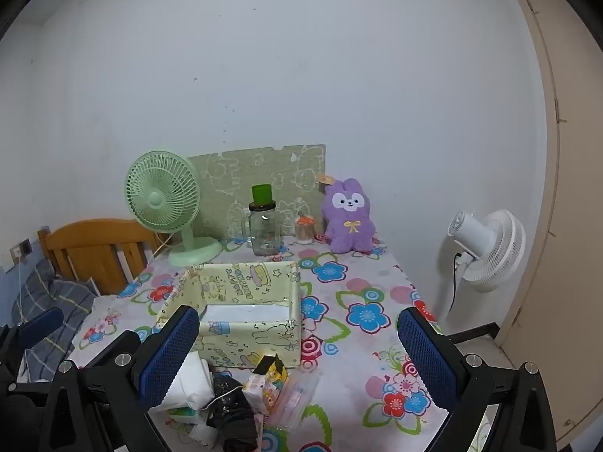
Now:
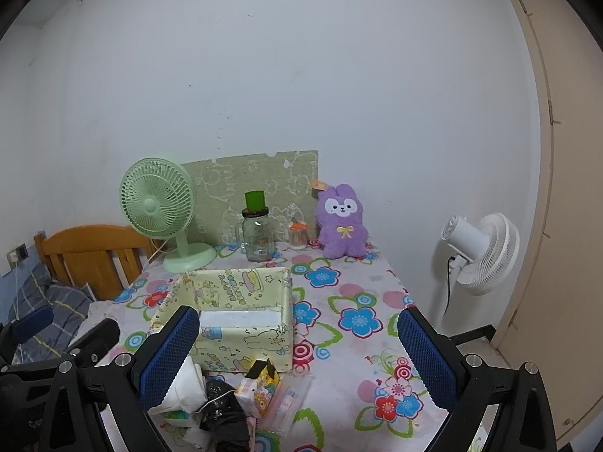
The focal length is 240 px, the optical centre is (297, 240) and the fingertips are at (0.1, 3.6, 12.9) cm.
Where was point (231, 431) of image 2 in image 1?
[238, 428]
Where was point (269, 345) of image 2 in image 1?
[278, 340]
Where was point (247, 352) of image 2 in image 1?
[255, 348]
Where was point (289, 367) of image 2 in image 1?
[297, 362]
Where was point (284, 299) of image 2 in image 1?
[293, 294]
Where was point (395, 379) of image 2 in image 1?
[403, 376]
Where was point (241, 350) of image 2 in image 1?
[249, 346]
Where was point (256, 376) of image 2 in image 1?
[265, 372]
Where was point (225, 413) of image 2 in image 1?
[232, 409]
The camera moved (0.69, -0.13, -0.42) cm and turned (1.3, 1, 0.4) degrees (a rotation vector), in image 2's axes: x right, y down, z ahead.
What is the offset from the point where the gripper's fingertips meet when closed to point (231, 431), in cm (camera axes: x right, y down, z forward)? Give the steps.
Match in image 1: (238, 428)
Lens distortion: too large to triangulate
Depth by eye: about 18.8 cm
Right of the camera: about -7.1 cm
Down from the camera: about 20.4 cm
Offset = (right, down, depth) - fingertips = (-7.1, 20.4, 18.8) - (0.1, 3.6, 12.9) = (-7.2, 16.8, 5.9) cm
Between the fingers? no
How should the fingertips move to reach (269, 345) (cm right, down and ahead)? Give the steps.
Match in image 1: (278, 340)
Lens distortion: small
With the camera's turn undone = (278, 340) rotated by (-1.3, -1, -0.4) degrees = (274, 347)
Parallax in x = 274 - 269 = 5 px, too small to triangulate
Depth by eye: about 28.1 cm
Right of the camera: about -3.6 cm
Down from the camera: about 13.2 cm
Offset = (right, down, depth) - fingertips = (-3.6, 13.2, 28.1) - (0.1, 3.6, 12.9) = (-3.7, 9.6, 15.2) cm
Between the fingers? no
